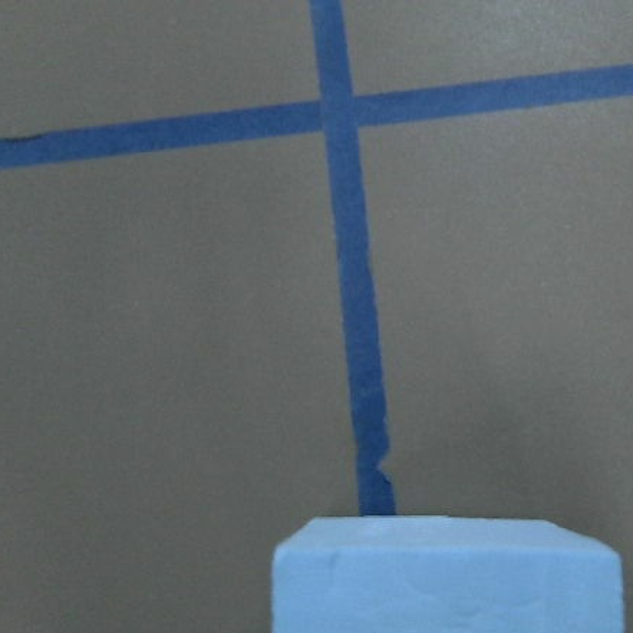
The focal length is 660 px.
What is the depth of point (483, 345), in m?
0.187
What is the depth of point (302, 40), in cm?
20.3
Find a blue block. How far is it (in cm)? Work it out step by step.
Position in the image: (389, 602)
Endpoints: (273, 602), (622, 602)
Apparent size = 622 − 273 = 349 px
Actual size ≈ 6.2 cm
Depth = focal length × actual size ÷ apparent size = 660 × 6.2 ÷ 349 = 11.7 cm
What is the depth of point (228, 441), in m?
0.184
